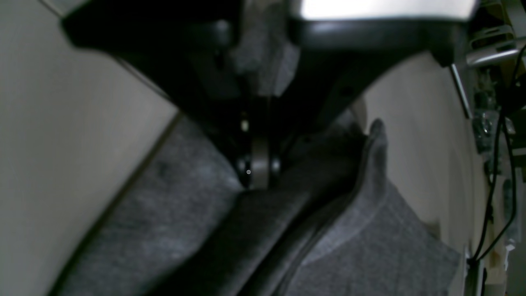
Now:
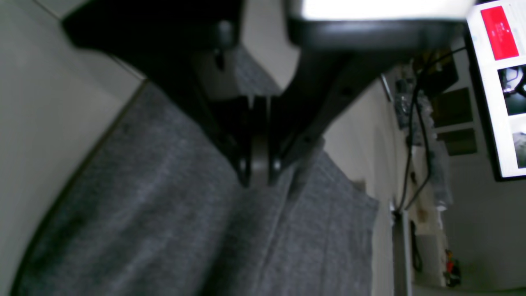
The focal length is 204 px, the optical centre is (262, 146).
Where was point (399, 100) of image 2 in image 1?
[479, 117]
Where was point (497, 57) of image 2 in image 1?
out of view
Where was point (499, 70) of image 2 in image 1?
out of view
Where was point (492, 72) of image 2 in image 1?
out of view
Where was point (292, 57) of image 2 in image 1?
hidden
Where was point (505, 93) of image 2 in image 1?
out of view
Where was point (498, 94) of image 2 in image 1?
out of view
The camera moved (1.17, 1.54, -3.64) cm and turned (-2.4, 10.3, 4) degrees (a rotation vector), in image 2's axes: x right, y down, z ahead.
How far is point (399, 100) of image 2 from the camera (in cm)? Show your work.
Same point in image 1: (479, 117)
Lens distortion: too large to triangulate
Depth by eye: about 82.6 cm
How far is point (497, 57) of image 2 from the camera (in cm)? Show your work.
Same point in image 1: out of view, so can't triangulate
Depth by eye: about 49.5 cm
